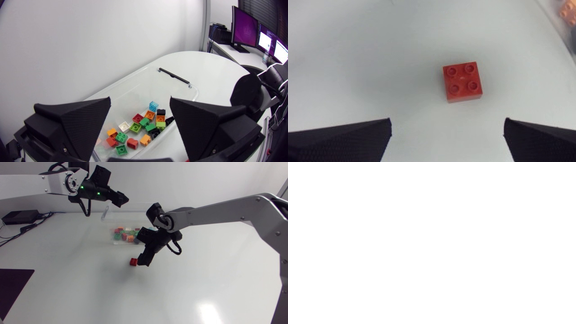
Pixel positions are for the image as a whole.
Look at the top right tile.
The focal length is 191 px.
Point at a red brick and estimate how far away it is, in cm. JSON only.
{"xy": [464, 83], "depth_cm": 16.9}
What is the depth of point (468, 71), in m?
0.171
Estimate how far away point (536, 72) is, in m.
0.189
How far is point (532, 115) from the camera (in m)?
0.175
